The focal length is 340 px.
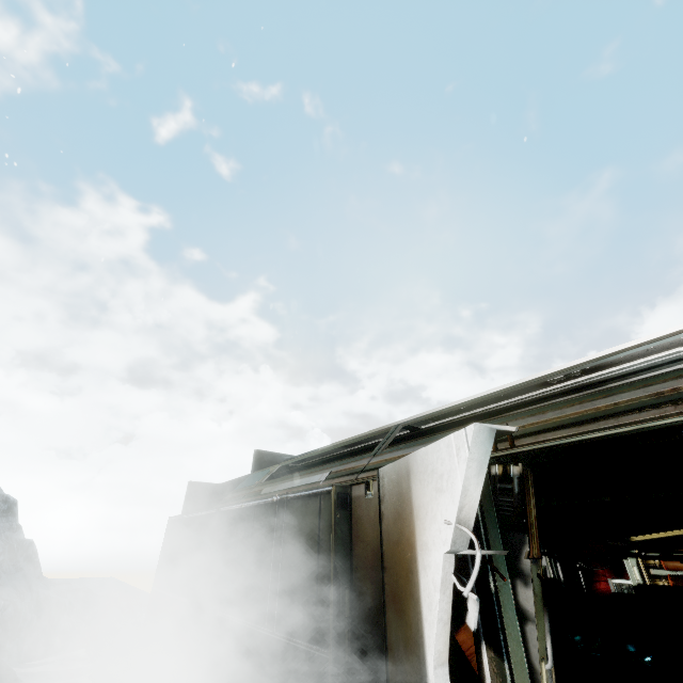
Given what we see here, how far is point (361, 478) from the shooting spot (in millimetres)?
4031

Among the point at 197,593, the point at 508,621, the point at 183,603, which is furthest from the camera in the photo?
the point at 183,603

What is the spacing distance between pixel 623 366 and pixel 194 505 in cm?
984

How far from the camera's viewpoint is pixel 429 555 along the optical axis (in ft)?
7.30

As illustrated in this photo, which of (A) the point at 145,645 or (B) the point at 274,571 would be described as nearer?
(B) the point at 274,571

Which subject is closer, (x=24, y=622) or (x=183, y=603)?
(x=183, y=603)

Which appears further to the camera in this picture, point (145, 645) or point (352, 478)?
point (145, 645)

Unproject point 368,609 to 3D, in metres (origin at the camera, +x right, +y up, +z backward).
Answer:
(0.26, -2.55, -3.24)

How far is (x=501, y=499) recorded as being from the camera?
8.79ft

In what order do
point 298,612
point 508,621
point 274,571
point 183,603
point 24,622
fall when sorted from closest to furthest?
point 508,621 → point 298,612 → point 274,571 → point 183,603 → point 24,622

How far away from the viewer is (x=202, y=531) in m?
6.65

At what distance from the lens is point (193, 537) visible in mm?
6926

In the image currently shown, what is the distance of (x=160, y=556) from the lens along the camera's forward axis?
8.31 meters

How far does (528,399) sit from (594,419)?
5.63 feet

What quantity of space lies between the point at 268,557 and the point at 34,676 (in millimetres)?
6961

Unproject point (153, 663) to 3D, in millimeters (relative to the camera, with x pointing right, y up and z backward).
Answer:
(-3596, -6143, -6520)

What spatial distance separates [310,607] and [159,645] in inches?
209

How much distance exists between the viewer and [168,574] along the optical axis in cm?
745

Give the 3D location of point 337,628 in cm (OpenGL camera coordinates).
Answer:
(-4, -277, -330)

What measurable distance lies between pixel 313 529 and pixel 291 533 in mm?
479

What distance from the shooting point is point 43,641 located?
8555mm

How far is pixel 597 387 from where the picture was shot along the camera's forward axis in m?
3.79

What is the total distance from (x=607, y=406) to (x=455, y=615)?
181cm
